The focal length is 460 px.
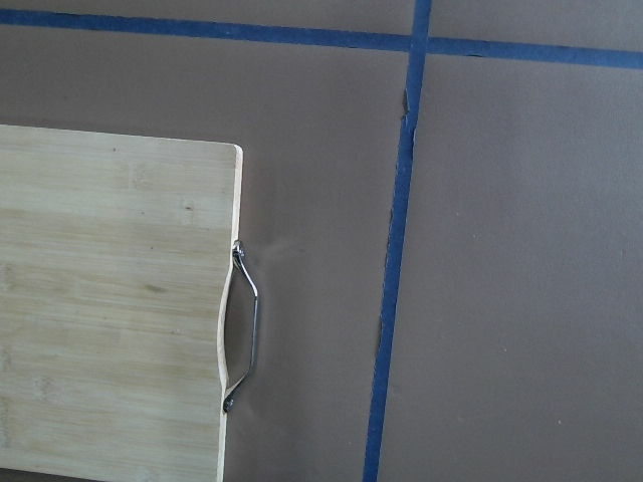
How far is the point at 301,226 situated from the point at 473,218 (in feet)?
0.38

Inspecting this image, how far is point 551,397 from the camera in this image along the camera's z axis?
12.43 inches

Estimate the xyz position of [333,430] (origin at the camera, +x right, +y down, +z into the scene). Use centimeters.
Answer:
(0.7, 13.5, 32.8)

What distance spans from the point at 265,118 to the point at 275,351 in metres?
0.16

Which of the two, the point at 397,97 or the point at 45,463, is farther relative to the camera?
the point at 45,463

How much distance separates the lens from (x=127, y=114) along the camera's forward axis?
1.036 ft

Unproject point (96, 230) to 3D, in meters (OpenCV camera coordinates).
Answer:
(-0.150, -0.006, 0.309)

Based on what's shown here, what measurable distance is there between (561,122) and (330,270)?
0.18 meters

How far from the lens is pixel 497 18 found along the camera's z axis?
29.4cm

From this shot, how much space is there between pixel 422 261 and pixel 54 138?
0.26 metres

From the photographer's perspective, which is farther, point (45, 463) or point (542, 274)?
point (45, 463)

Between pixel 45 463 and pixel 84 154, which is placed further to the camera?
pixel 45 463

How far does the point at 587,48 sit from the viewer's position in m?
0.29

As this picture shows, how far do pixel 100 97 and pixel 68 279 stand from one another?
0.12 meters

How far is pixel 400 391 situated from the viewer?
32.2 cm

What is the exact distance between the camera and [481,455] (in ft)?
1.06

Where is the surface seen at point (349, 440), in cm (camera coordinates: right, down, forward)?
(1.9, 14.2, 32.8)

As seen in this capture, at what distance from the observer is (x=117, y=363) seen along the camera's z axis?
31.8 cm

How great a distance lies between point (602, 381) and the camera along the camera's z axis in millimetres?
312

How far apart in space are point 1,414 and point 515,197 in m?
0.39

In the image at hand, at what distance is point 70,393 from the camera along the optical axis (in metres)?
0.32
